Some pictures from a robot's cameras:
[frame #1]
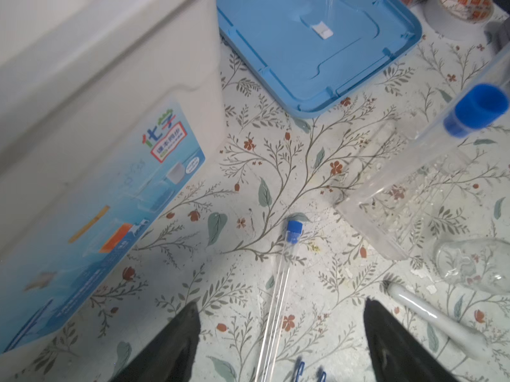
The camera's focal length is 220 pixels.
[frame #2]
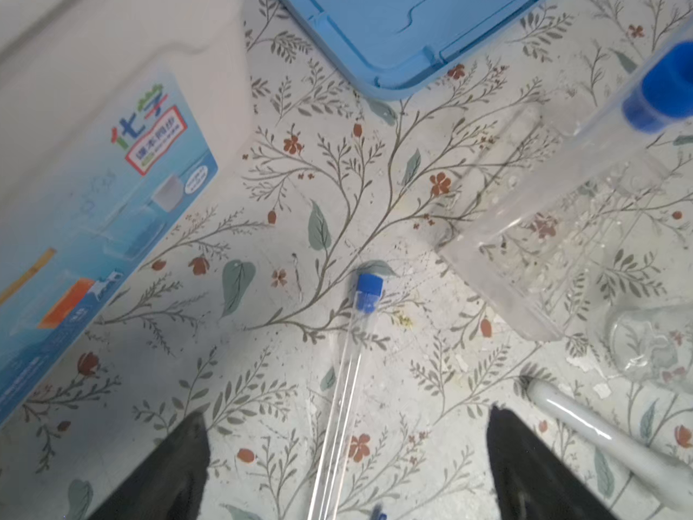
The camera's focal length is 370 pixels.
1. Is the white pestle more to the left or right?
right
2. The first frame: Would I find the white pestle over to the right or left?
right
